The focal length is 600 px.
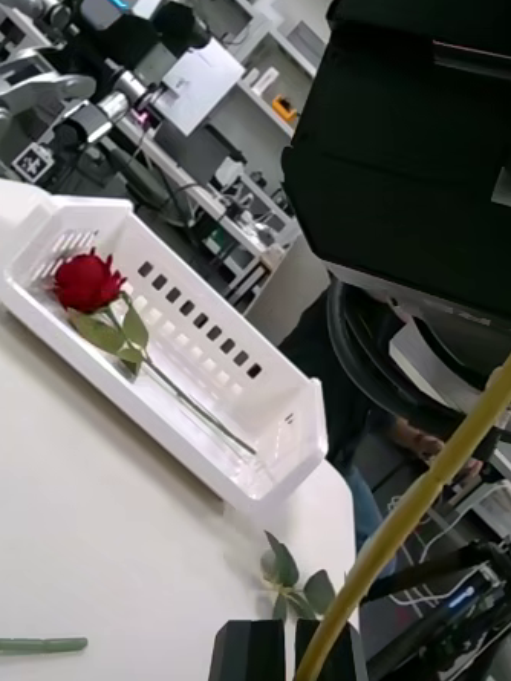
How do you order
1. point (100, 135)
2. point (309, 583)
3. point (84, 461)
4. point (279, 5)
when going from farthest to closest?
point (279, 5) > point (100, 135) > point (309, 583) > point (84, 461)

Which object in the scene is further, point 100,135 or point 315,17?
point 315,17

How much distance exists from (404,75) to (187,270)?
712 mm

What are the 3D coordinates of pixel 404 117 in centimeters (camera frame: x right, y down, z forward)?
(2.8, -4.2, 11.2)

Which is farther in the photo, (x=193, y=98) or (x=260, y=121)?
(x=260, y=121)

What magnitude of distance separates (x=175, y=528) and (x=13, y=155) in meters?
1.903

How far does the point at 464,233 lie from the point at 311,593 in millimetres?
573

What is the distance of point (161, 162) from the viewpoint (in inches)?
113.15

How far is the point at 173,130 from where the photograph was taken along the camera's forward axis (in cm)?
298.4

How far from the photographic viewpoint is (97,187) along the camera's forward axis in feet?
14.310

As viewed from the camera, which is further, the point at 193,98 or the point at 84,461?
the point at 193,98

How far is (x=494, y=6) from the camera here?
10.5 centimetres

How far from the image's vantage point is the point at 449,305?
0.111 m

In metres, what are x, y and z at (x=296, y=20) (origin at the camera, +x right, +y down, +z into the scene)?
(0.381, -2.998, 5.558)

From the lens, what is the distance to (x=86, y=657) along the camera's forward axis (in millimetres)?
360

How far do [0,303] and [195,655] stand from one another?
378 millimetres

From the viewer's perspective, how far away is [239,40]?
558.1 centimetres

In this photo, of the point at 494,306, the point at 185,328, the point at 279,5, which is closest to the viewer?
the point at 494,306

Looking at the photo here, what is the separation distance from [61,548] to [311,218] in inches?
14.55

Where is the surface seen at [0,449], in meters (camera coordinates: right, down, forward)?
(-0.184, 0.079, 0.446)

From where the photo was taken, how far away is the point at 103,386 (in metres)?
0.577

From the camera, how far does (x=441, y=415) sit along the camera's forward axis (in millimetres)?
196

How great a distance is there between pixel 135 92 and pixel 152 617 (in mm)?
1926
